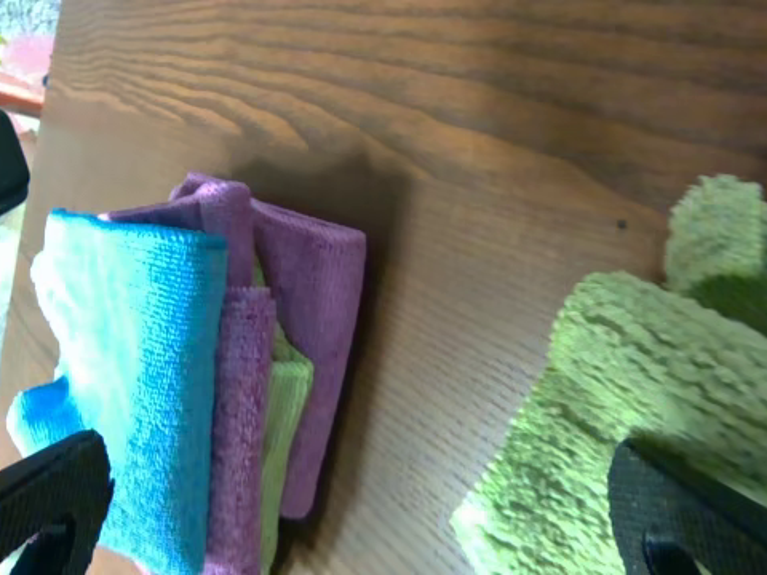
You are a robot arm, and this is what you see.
the blue cloth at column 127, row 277 offset from fingertips along pointing direction = 3.5 in
claw alignment to the blue cloth = left: 3.1 in, up: 0.0 in
